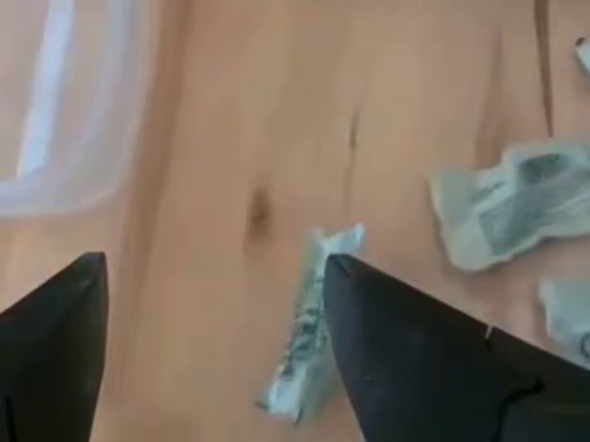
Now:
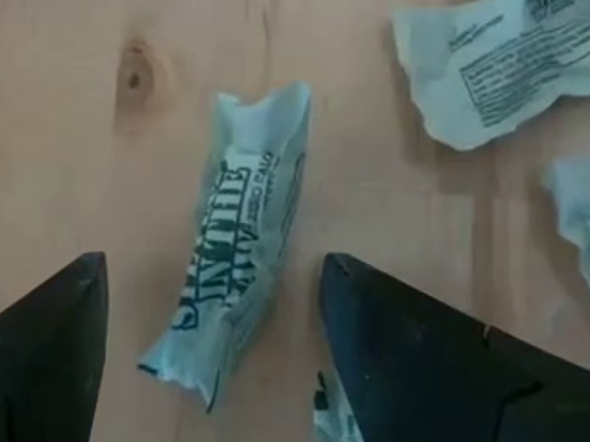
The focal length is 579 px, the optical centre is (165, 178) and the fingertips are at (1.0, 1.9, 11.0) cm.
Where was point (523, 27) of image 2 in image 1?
[522, 188]
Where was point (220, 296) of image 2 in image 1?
[307, 356]
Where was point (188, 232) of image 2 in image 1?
[288, 317]
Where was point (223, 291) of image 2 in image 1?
[309, 352]
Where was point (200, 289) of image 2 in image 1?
[294, 351]
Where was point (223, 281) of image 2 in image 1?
[309, 346]
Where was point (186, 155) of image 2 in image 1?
[287, 269]
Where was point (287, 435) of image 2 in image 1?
out of view
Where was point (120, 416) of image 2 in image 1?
[239, 439]
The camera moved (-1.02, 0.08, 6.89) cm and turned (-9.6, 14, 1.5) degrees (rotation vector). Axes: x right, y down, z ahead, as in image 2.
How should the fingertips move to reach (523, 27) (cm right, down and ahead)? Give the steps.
Same point in image 1: (522, 188)
Lens distortion: small
Without the rotation = (522, 188) rotated by (9.6, -14, -1.5) degrees = (351, 87)
Disparity in x = 351 - 523 = -172 px
Pixels from centre = 351 - 165 = 186 px
Depth = (focal length * move right - pixels from centre * move ahead) / disparity = (579 * (-1.02) - 186 * 6.89) / (-172) = (-590.58 - 1281.54) / (-172) = -1872.12 / (-172) = 10.9 cm
Right of the camera = (x - centre x) * depth / focal length = (523 - 165) * 10.9 / 579 = 6.7 cm
Down from the camera = (y - centre y) * depth / focal length = (27 - 178) * 10.9 / 579 = -2.8 cm
Offset = (right, down, depth) - fingertips = (6.7, -2.8, 10.9) - (1.0, 1.9, 11.0) = (5.7, -4.7, -0.1) cm
Between the fingers? no
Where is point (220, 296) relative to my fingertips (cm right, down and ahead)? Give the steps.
Same point in image 1: (307, 356)
Lens distortion: small
Without the rotation = (307, 356) rotated by (9.6, -14, -1.5) degrees = (163, 248)
Disparity in x = 163 - 220 = -57 px
Pixels from centre = 163 - 165 = -2 px
Depth = (focal length * move right - pixels from centre * move ahead) / disparity = (579 * (-1.02) - (-2) * 6.89) / (-57) = (-590.58 - (-13.78)) / (-57) = -576.8 / (-57) = 10.1 cm
Right of the camera = (x - centre x) * depth / focal length = (220 - 165) * 10.1 / 579 = 1.0 cm
Down from the camera = (y - centre y) * depth / focal length = (296 - 178) * 10.1 / 579 = 2.1 cm
Offset = (right, down, depth) - fingertips = (1.0, 2.1, 10.1) - (1.0, 1.9, 11.0) = (0.0, 0.2, -0.9) cm
Between the fingers? yes
